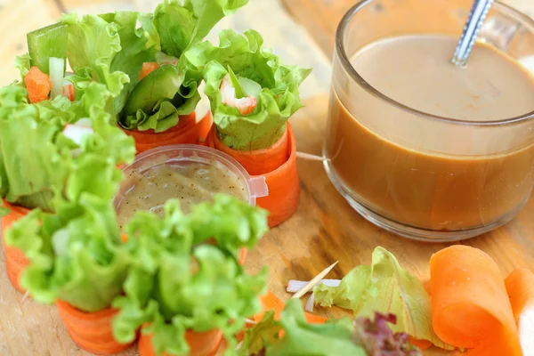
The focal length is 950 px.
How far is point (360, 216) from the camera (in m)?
0.414
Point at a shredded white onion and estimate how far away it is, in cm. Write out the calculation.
Position in the image: (302, 283)
Opposite edges: (286, 288), (340, 281)
Span in pixels = √((340 − 286)² + (288 − 281)²) = 54 px
Real span ≈ 2.2 cm
Distance from the camera = focal length × real span ÷ span in pixels = 950 × 2.2 ÷ 54 = 38.7 cm
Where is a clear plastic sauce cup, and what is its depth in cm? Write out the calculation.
Position in the image: (182, 180)
Opposite edges: (120, 185), (264, 178)
Span in pixels = √((264 − 120)² + (185 − 178)²) = 144 px
Real span ≈ 5.7 cm
Distance from the camera = focal length × real span ÷ span in pixels = 950 × 5.7 ÷ 144 = 37.6 cm
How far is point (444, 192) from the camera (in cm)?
38.5
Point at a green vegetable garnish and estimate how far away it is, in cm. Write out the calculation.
Position in the image: (384, 295)
Opposite edges: (319, 285), (452, 347)
Span in pixels = √((452 − 319)² + (347 − 285)²) = 147 px
Real span ≈ 5.7 cm
Distance from the camera = focal length × real span ÷ span in pixels = 950 × 5.7 ÷ 147 = 36.8 cm
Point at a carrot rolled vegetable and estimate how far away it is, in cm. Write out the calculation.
Position in the image: (254, 112)
Opposite edges: (226, 30), (288, 217)
Span in pixels = √((288 − 226)² + (217 − 30)²) = 197 px
Real span ≈ 7.8 cm
Distance from the camera = focal length × real span ÷ span in pixels = 950 × 7.8 ÷ 197 = 37.6 cm
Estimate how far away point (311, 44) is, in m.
0.514
